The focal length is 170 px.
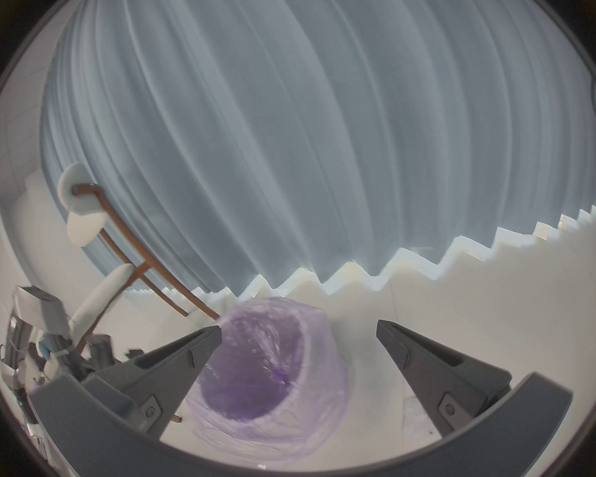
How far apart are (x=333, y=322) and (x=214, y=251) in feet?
1.553

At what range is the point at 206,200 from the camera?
0.529m

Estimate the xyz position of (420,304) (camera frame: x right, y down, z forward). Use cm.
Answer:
(31.6, 16.8, 35.8)

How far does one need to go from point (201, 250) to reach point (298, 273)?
37.6cm

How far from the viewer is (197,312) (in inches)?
29.06

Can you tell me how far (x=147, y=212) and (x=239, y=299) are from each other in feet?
1.802

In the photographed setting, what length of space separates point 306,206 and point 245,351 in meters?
0.360

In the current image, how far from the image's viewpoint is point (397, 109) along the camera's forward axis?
260 millimetres

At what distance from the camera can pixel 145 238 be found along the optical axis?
63.0 centimetres

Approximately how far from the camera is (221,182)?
440 mm

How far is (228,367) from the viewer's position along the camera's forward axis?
0.848ft

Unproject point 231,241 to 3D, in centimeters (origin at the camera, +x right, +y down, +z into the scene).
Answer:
(-25.0, 1.0, 61.2)

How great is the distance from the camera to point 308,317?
0.236 metres

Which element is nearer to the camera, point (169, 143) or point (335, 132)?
point (335, 132)

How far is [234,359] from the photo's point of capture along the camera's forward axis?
27.7 cm

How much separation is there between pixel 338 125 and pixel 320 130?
62mm

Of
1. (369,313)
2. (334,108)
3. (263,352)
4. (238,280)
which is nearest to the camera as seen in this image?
(334,108)

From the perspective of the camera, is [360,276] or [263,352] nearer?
[263,352]

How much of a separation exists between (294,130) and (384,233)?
33.6cm

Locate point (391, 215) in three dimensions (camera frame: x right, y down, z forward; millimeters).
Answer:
(236, -58, 391)

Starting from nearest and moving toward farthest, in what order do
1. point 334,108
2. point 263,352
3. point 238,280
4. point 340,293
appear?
point 334,108, point 263,352, point 340,293, point 238,280

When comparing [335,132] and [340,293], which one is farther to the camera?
[340,293]

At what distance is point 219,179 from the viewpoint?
1.427 ft
